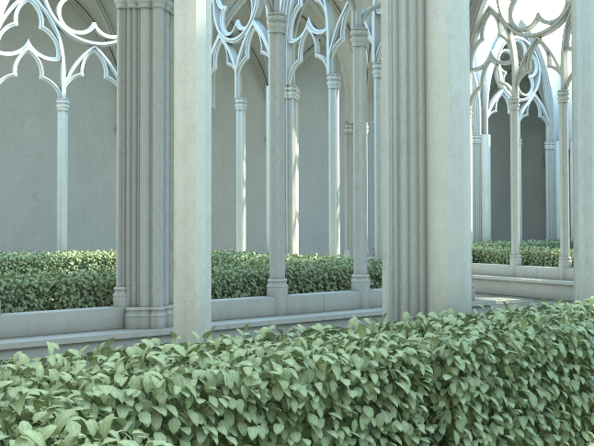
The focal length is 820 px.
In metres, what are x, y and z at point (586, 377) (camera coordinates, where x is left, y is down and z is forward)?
(-1.71, 0.92, 4.73)

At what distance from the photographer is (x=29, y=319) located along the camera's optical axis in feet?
27.7

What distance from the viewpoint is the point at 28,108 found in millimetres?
20950

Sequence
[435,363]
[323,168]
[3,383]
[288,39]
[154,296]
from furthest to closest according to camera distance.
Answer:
[323,168] → [288,39] → [154,296] → [435,363] → [3,383]

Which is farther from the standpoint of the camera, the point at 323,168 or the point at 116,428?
the point at 323,168

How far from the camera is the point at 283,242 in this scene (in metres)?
10.1

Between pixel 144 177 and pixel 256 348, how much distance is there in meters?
5.35

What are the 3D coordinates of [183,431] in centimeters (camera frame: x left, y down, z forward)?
(44, 81, 323)

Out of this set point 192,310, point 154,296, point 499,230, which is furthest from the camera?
point 499,230

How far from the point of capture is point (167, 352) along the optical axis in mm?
3808

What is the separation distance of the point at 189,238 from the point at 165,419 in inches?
50.4

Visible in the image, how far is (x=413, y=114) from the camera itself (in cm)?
510

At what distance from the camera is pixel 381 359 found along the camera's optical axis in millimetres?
3758

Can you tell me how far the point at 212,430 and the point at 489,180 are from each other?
21273mm

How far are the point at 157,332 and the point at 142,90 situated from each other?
8.53ft

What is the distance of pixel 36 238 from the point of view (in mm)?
21064

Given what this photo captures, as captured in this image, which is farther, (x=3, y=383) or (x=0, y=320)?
(x=0, y=320)

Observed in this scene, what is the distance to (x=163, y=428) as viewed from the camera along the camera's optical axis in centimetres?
322

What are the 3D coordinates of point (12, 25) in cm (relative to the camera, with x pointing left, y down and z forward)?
(565, -395, 1668)

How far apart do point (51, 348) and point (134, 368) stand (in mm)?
426

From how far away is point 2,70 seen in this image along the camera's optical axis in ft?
67.6

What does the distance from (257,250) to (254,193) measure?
1.70 meters

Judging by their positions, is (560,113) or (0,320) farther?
(560,113)
